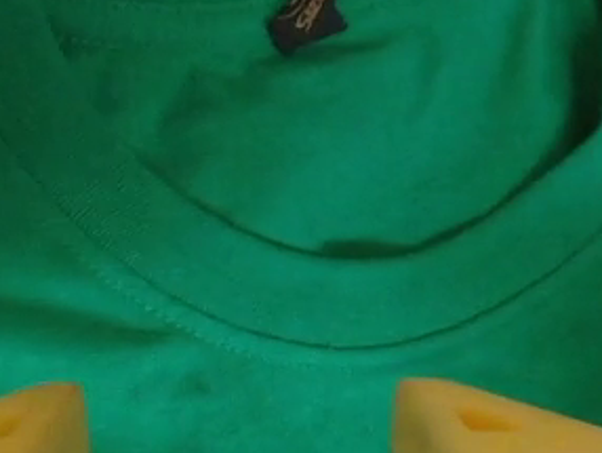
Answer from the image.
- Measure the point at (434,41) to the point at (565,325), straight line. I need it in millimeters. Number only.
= 73
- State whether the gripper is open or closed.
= The gripper is open, with a wide gap between its fingers.
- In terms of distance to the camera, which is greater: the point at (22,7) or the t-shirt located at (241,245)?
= t-shirt located at (241,245)
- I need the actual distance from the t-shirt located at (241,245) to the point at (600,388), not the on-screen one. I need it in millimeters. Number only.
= 99
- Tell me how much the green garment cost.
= Can't tell its price from the photo
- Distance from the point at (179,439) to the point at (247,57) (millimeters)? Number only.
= 80
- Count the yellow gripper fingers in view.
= Two fingers
